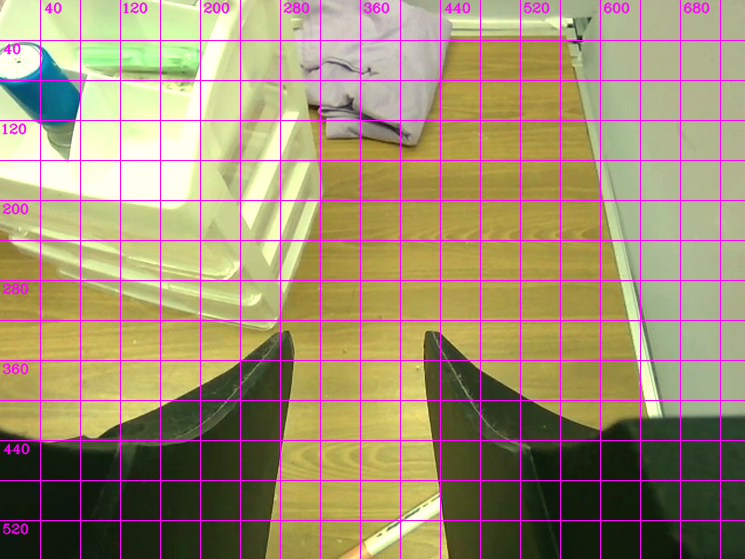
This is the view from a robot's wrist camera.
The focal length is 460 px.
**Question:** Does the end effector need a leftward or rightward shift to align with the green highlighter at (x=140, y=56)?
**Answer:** left

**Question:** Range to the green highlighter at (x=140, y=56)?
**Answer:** 0.269 m

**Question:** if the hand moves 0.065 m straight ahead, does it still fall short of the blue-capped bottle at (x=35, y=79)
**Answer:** yes

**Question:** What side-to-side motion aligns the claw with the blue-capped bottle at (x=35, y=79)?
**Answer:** 0.157 m to the left

